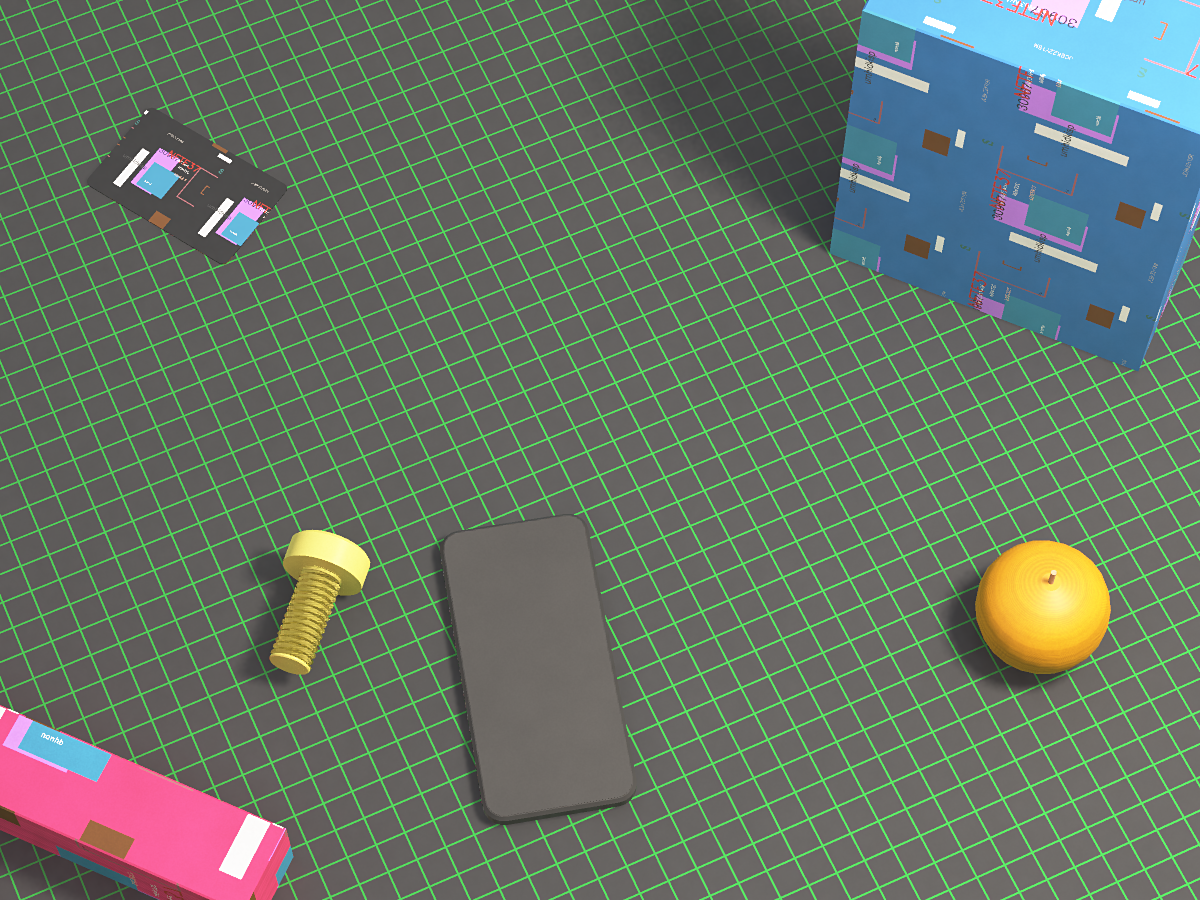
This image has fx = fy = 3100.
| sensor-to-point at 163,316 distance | 150 centimeters. |
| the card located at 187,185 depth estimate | 153 centimeters. |
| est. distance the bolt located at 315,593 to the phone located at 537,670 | 11 centimeters. |
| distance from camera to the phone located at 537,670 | 141 centimeters. |
